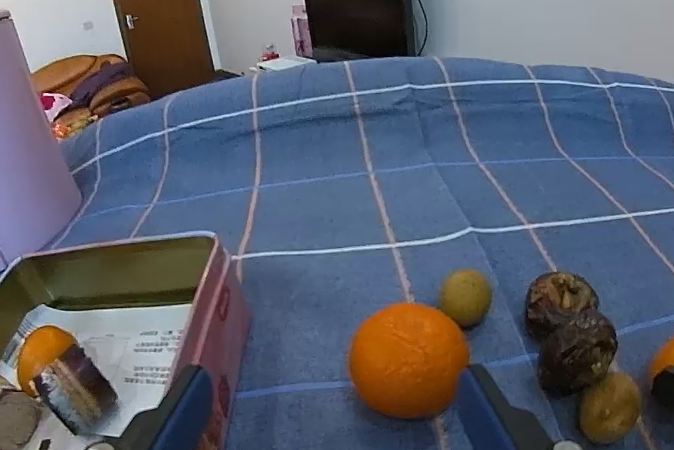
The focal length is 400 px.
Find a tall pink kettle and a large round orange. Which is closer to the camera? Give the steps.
Tall pink kettle: at (8, 191), depth ≈ 25.4 cm
Large round orange: at (408, 357), depth ≈ 13.8 cm
Comparison: 13.8 < 25.4
Closer to the camera: large round orange
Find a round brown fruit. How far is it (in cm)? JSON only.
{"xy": [609, 408], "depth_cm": 11.8}
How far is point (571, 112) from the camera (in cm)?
32.0
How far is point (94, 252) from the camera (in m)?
0.193
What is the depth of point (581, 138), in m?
0.318
